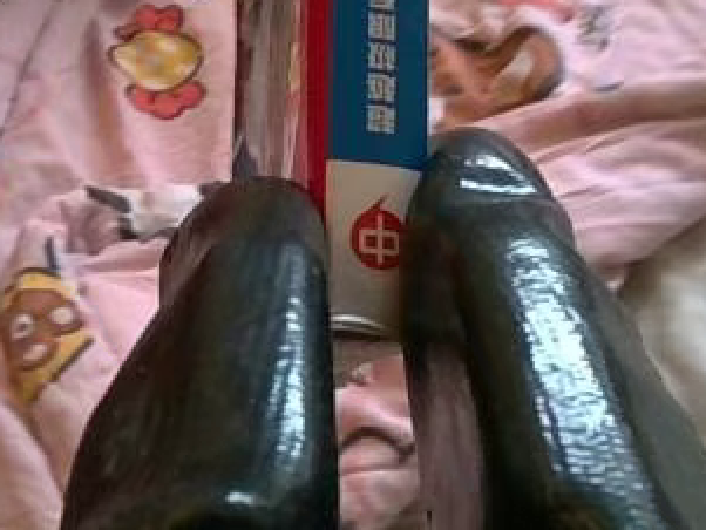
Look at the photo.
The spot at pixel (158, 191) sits 591 millimetres from the camera.
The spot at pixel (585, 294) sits 72 millimetres from the camera.
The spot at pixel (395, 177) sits 99 millimetres from the camera.
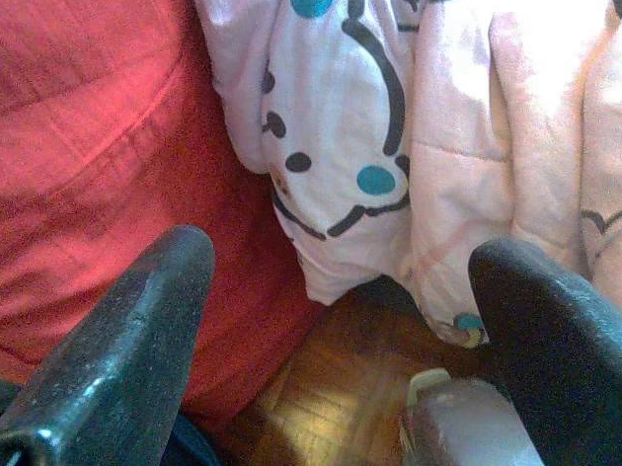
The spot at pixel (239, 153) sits 372 millimetres from the camera.
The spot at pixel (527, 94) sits 223 millimetres from the camera.
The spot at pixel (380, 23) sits 249 millimetres from the camera.
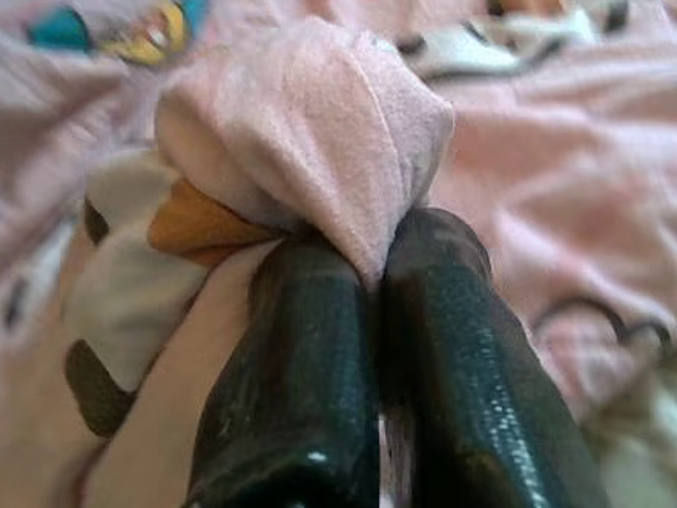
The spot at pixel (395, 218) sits 81 millimetres from the camera.
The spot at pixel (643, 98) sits 287 millimetres from the camera.
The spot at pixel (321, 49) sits 90 millimetres from the camera.
